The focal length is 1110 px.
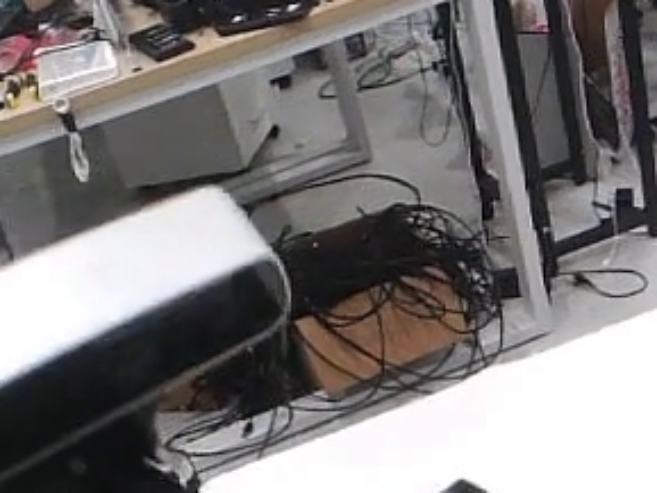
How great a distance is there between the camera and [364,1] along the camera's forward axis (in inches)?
69.78

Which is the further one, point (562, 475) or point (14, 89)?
point (14, 89)

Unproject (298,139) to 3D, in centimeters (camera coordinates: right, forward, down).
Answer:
(-8.6, 325.3, -31.0)

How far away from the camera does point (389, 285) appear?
6.676ft

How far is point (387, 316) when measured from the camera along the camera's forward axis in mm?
2011

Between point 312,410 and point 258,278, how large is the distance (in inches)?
72.33

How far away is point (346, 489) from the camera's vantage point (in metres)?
0.733

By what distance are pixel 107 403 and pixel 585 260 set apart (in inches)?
86.21

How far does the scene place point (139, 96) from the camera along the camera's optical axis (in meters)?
1.728

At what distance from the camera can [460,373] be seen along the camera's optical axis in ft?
6.674

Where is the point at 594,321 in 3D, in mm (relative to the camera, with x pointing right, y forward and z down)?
(506, 2109, 143)

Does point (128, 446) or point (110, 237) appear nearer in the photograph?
point (110, 237)

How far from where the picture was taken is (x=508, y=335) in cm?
212.4

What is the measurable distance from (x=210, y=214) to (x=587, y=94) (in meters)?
2.495

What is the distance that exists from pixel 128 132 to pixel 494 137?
1351 mm

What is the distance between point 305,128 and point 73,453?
310.7 cm

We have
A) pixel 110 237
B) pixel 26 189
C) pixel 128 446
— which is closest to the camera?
pixel 110 237

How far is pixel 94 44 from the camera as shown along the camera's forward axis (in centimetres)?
186.5

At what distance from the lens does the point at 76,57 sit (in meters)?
1.833

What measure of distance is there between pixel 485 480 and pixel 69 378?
1.806 feet

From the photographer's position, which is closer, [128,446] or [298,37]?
[128,446]

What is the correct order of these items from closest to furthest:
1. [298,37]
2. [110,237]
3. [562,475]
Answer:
[110,237]
[562,475]
[298,37]

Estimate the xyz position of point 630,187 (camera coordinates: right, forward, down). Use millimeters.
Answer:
(675, 2491, -132)
